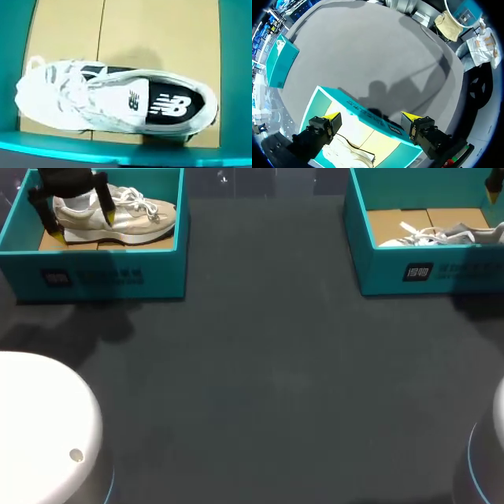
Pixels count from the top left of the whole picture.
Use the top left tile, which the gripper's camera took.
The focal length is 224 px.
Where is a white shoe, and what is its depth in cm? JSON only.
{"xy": [116, 99], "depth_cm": 26.4}
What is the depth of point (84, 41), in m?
0.362
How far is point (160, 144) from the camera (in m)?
0.350
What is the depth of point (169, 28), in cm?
37.5
